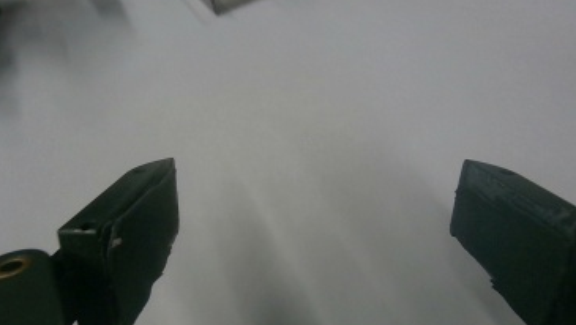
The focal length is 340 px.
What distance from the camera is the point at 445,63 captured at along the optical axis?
0.691 ft

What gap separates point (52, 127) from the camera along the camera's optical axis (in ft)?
0.655

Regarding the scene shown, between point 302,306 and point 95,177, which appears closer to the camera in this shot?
point 302,306

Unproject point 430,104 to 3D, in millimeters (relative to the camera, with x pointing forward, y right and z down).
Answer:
(191, 79, -32)

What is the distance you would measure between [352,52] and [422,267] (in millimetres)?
142

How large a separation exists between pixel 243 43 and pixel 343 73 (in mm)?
75

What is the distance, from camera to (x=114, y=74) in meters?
0.226

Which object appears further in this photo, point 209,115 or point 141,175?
point 209,115

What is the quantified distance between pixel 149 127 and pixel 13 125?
88mm

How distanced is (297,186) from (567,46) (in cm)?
19.3

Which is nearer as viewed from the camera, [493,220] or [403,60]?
[493,220]

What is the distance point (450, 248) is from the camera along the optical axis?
14.3cm

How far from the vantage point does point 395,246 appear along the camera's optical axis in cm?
14.4

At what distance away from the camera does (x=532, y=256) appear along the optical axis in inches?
2.75

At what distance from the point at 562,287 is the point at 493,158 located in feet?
0.382

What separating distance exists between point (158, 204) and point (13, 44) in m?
0.270

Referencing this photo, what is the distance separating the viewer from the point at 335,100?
19.8 cm

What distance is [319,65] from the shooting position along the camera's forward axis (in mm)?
217

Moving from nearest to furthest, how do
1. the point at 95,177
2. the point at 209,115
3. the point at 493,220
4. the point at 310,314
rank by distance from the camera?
the point at 493,220, the point at 310,314, the point at 95,177, the point at 209,115

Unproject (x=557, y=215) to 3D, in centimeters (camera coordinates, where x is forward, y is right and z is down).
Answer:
(6.6, 5.2, 1.0)

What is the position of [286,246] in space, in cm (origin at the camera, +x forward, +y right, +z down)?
(14.7, -0.1, 3.6)

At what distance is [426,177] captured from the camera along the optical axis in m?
0.163

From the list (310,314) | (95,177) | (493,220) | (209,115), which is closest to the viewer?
(493,220)
